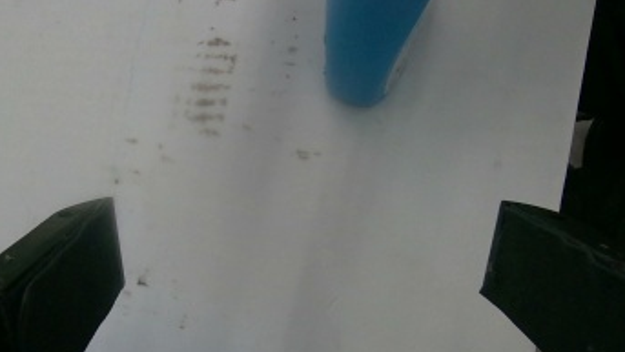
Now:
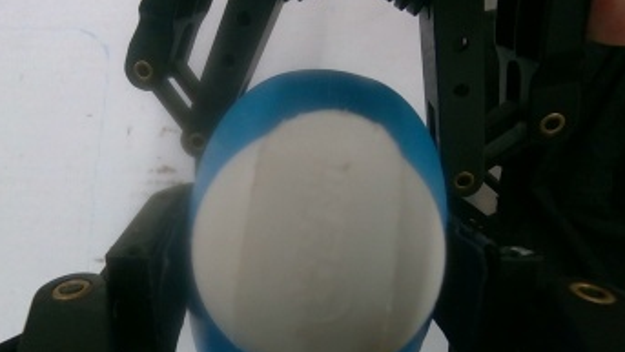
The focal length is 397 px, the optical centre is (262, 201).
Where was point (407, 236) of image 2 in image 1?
out of view
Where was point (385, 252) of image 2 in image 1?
out of view
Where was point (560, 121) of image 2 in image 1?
moved
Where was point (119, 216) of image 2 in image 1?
[159, 92]
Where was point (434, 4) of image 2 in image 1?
moved
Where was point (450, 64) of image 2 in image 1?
moved
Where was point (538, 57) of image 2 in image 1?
moved
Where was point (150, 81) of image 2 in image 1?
moved
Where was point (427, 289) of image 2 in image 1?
moved
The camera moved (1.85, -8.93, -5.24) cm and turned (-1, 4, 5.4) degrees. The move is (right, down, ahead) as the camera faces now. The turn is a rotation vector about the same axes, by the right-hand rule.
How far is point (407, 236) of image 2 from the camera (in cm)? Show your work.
Same point in image 1: out of view, so can't triangulate
Estimated depth ≈ 6.3 cm
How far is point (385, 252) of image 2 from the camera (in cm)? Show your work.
Same point in image 1: out of view, so can't triangulate
Estimated depth ≈ 6.2 cm
